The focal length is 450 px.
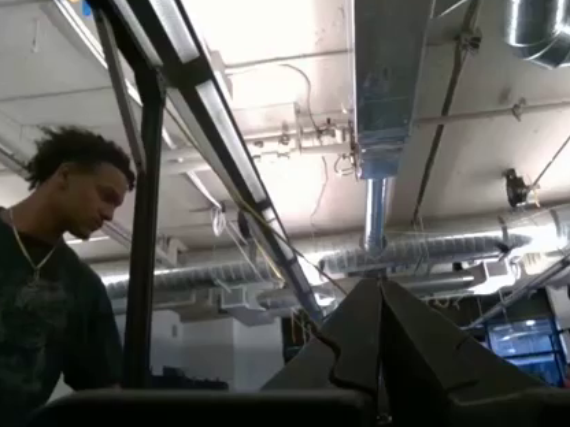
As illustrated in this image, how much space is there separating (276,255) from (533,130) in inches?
87.08

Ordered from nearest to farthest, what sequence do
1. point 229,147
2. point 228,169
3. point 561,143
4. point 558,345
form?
point 229,147, point 228,169, point 561,143, point 558,345

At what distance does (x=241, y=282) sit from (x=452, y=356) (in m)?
5.161

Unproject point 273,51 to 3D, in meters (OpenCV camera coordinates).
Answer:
(-0.058, -0.918, 2.566)

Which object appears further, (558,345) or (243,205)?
(558,345)

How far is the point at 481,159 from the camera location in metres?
3.587

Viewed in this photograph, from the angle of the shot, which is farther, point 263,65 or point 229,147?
point 263,65

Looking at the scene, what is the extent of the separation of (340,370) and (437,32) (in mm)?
2796

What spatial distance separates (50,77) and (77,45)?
1.051 ft

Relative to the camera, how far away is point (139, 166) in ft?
3.020

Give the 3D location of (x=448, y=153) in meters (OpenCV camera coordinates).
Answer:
(1.340, -0.487, 3.527)

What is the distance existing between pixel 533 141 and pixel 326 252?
87.05 inches

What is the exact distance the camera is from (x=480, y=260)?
4885 mm

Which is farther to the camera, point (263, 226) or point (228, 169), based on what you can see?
point (263, 226)

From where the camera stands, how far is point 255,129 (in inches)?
125.25

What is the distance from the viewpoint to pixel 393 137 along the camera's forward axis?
2.817 meters

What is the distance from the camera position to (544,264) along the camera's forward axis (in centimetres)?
474.6

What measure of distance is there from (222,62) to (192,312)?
3.826 m

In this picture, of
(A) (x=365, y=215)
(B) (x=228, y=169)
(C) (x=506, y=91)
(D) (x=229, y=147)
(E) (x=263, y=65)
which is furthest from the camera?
(A) (x=365, y=215)

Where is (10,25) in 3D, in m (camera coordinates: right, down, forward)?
(-1.359, -0.941, 2.412)

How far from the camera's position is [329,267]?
4780 mm

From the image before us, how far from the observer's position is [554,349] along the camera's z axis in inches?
194.14

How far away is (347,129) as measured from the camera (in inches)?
124.21
